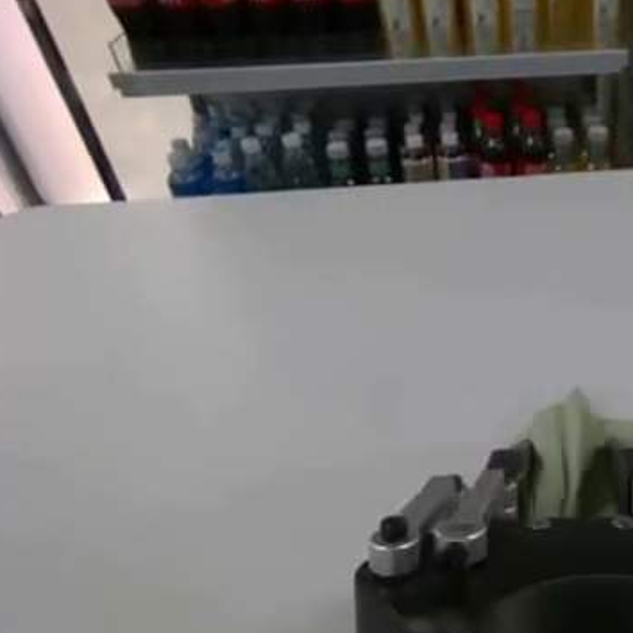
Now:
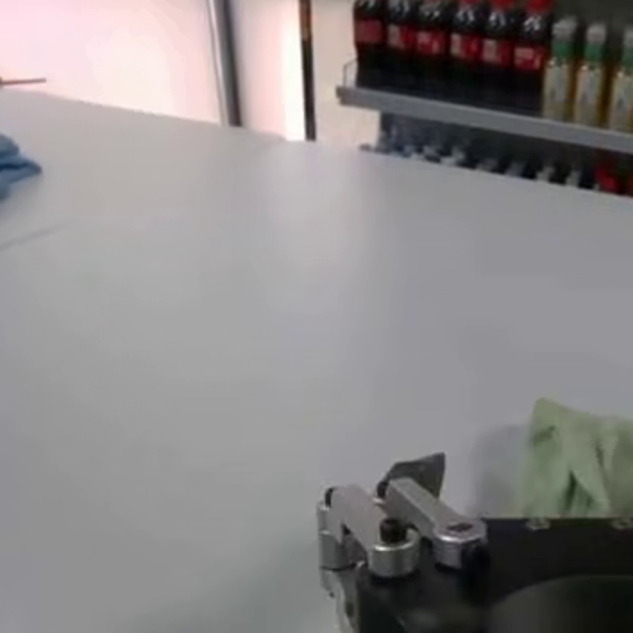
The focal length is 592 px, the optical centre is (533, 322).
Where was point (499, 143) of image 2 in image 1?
[348, 100]
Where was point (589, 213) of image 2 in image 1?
[517, 229]
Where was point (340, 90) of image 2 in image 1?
[117, 78]
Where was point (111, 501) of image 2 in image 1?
out of view
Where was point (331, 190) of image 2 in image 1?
[101, 311]
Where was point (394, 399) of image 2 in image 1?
out of view
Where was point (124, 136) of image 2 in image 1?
out of view
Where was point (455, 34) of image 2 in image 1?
out of view
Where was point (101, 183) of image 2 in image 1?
out of view
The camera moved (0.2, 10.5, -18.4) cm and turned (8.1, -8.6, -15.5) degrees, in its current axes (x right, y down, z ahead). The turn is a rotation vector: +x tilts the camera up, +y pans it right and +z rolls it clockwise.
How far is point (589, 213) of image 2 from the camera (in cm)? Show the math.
In image 1: (517, 229)
Lens distortion: small
Without the rotation = (517, 229) rotated by (-8.1, 8.6, 15.5) degrees = (619, 323)
Parallax in y = 323 − 213 = 110 px
Pixels from centre = 323 − 322 = 1 px
Depth = (focal length × move down − pixels from centre × move ahead) / parallax = (592 × 10.5 − 1 × (-18.4)) / 110 = (6216 − (-18.4)) / 110 = 6234.4 / 110 = 56.7 cm
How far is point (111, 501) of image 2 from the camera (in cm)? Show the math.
In image 1: out of view, so can't triangulate
Estimated depth ≈ 22.6 cm
